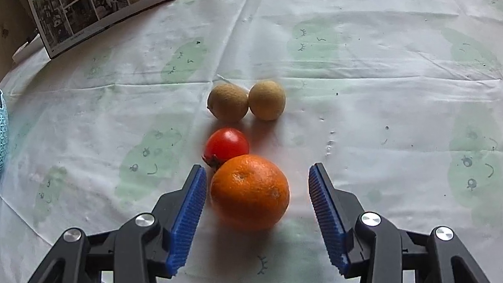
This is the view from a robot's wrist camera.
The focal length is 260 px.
Suppose the image is mirrored top-to-bottom; is the orange fruit located at [249, 191] then positioned higher in it than the small red tomato located at [226, 144]?
yes

Moving your eyes upward from the bottom of the picture, which do you hit first: the orange fruit located at [249, 191] or the small red tomato located at [226, 144]?
the orange fruit

